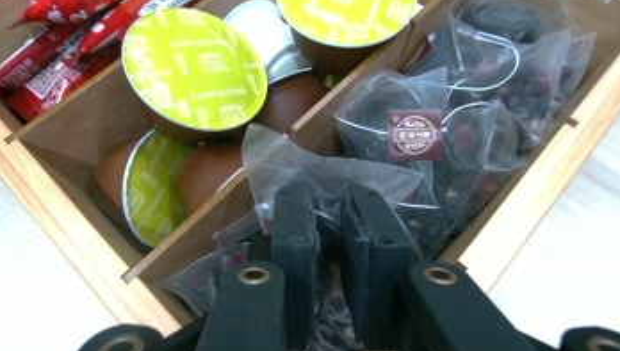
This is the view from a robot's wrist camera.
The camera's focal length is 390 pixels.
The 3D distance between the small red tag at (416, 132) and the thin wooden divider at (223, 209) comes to 7.9 cm.
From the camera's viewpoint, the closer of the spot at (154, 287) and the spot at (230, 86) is the spot at (154, 287).
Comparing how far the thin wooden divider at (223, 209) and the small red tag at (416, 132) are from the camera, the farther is the small red tag.
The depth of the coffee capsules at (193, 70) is 13.8 cm.
